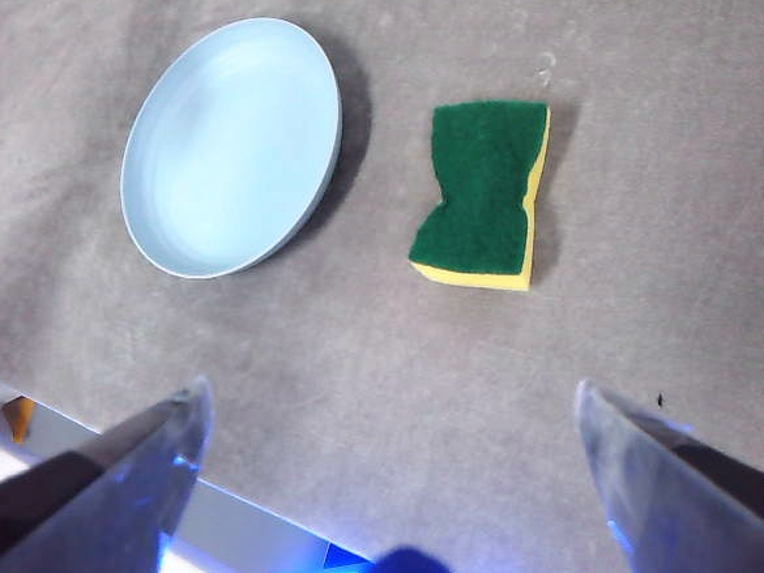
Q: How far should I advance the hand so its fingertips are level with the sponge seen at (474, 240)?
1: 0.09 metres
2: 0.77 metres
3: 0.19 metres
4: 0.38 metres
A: 3
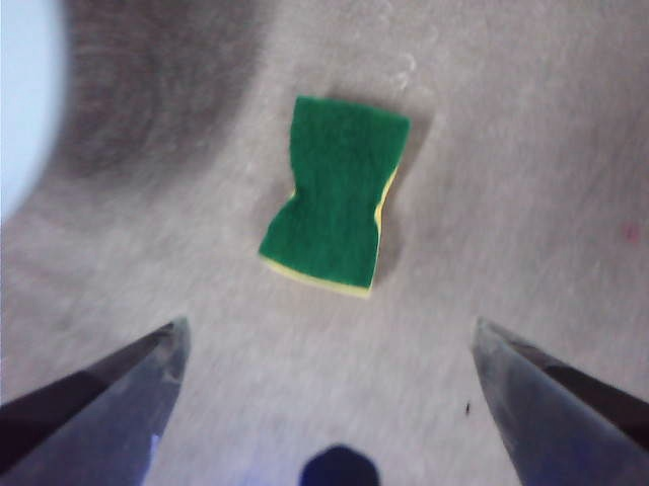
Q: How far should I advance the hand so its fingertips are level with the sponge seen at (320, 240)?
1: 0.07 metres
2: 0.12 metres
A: 2
